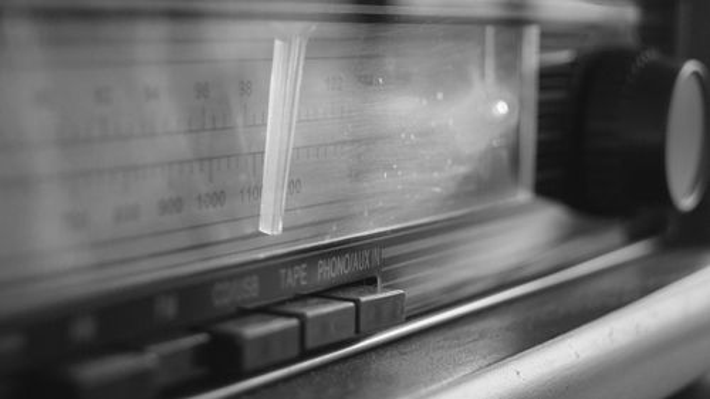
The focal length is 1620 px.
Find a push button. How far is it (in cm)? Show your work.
Position in the image: (254, 342)
Endpoints: (209, 351), (300, 334)
Span in pixels = √((300 − 209)² + (351 − 334)²) = 93 px
Actual span ≈ 2.2 cm
Distance = focal length × actual span / span in pixels = 1620 × 2.2 / 93 = 38.3 cm
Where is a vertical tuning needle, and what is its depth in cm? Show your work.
Position in the image: (281, 128)
Endpoints: (269, 233), (291, 34)
Span in pixels = √((291 − 269)² + (233 − 34)²) = 200 px
Actual span ≈ 5.0 cm
Distance = focal length × actual span / span in pixels = 1620 × 5.0 / 200 = 40.5 cm
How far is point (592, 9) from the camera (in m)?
0.57
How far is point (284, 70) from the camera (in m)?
0.41
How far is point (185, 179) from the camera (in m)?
0.38
